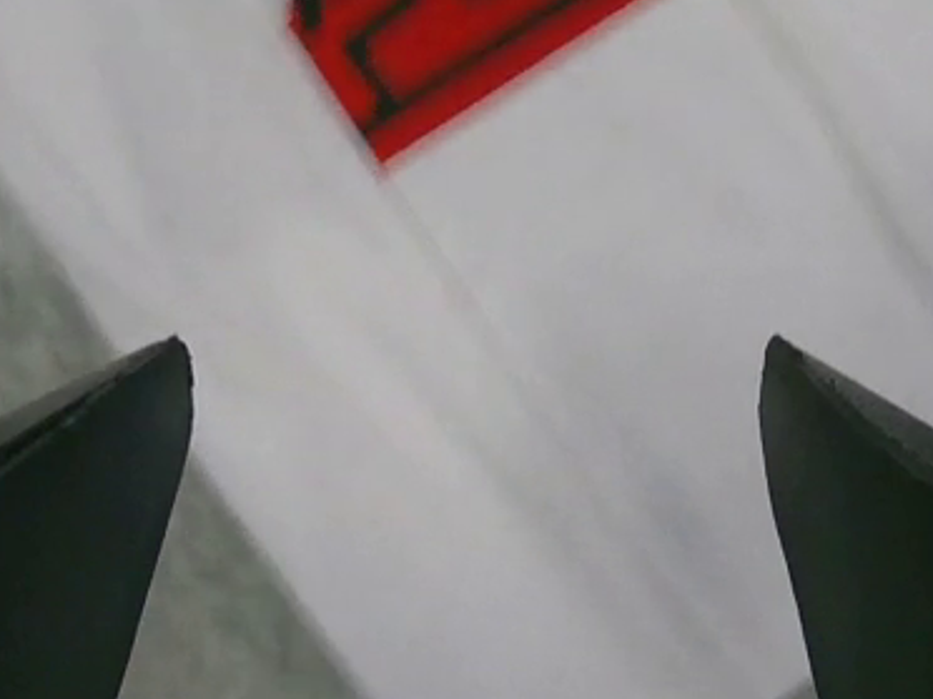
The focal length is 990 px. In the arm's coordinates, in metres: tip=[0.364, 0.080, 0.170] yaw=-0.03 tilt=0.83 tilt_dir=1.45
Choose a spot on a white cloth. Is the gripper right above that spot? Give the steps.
White cloth: pixel (477, 357)
Spot straight below the gripper: (440, 278)
Gap right in the image ≈ 0.011 m
Gap up in the image ≈ -0.026 m
Image right, in the arm's axes = (cos(yaw), sin(yaw)) = (cos(-0.03), sin(-0.03)) = (1.000, -0.030)
Image up, in the arm's axes = (-sin(yaw), cos(yaw)) = (0.030, 1.000)
Move = gap right × image right + gap up × image up = 0.011 × (1.000, -0.030) + (-0.026) × (0.030, 1.000) = (0.010, -0.026) m
New position = tip + move = (0.364, 0.080) + (0.010, -0.026) = (0.374, 0.054) m
Distance to move = √(0.010² + (-0.026)²) = 0.028 m
Lined up (within 0.02 m)? 0.028 ≥ 0.02, so no
